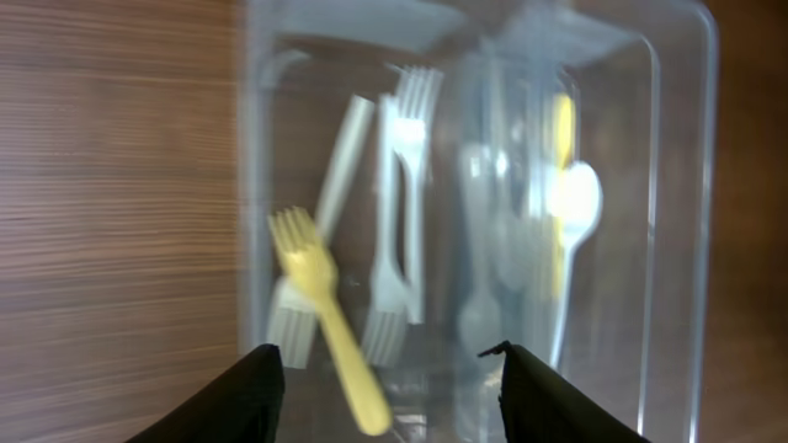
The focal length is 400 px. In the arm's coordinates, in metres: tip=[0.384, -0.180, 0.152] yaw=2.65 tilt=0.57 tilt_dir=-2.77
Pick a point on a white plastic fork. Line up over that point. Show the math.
White plastic fork: pixel (420, 85)
Going straight down, the gripper lands at: (289, 268)
Offset right in the image ~ 0.087 m
Offset up in the image ~ 0.122 m
Image right, in the arm's axes = (cos(yaw), sin(yaw)) = (cos(2.65), sin(2.65)) = (-0.882, 0.472)
Image up, in the arm's axes = (-sin(yaw), cos(yaw)) = (-0.472, -0.882)
Move = offset right * image right + offset up * image up = 0.087 * (-0.882, 0.472) + 0.122 * (-0.472, -0.882) = (-0.134, -0.067) m
Target = tip + move = (0.384, -0.180) + (-0.134, -0.067) = (0.250, -0.247) m
Distance to move = sqrt((-0.134)**2 + (-0.067)**2) = 0.150 m
Lined up to begin with (within 0.02 m)? 0.150 >= 0.02, so no
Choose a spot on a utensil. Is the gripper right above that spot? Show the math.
Utensil: pixel (302, 251)
Going straight down, the gripper lands at: (289, 268)
Offset right in the image ~ 0.008 m
Offset up in the image ~ 0.011 m
Image right, in the arm's axes = (cos(yaw), sin(yaw)) = (cos(2.65), sin(2.65)) = (-0.882, 0.472)
Image up, in the arm's axes = (-sin(yaw), cos(yaw)) = (-0.472, -0.882)
Move = offset right * image right + offset up * image up = 0.008 * (-0.882, 0.472) + 0.011 * (-0.472, -0.882) = (-0.012, -0.006) m
Target = tip + move = (0.384, -0.180) + (-0.012, -0.006) = (0.372, -0.186) m
Distance to move = sqrt((-0.012)**2 + (-0.006)**2) = 0.013 m
Lined up (within 0.02 m)? 0.013 < 0.02, so yes
